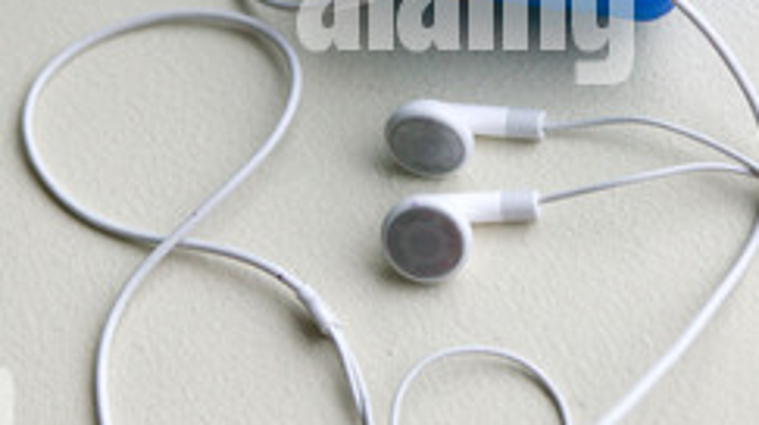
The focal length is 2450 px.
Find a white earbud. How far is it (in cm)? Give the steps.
Position in the image: (454, 132)
Edge pixels: (388, 142), (545, 117)
Size in pixels = √((545 - 388)² + (142 - 117)²) = 159 px
True size ≈ 3.0 cm
Distance = focal length × true size / size in pixels = 2450 × 3.0 / 159 = 46.2 cm
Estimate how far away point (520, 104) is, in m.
0.483
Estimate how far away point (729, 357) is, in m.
0.459
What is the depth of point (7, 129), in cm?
48.4
